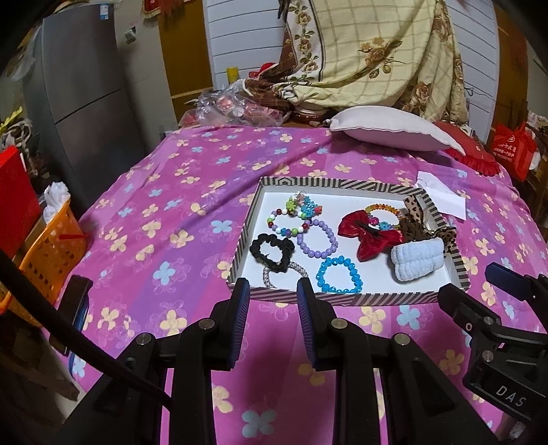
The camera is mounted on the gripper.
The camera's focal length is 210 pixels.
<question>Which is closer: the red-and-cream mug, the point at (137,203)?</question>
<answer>not in view</answer>
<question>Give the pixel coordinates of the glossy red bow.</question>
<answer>(370,236)</answer>
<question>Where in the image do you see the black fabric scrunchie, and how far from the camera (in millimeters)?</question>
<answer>(272,251), 307 mm</answer>
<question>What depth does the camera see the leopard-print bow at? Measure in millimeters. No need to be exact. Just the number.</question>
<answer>300</answer>
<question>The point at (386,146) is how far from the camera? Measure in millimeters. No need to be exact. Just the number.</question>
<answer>559</answer>
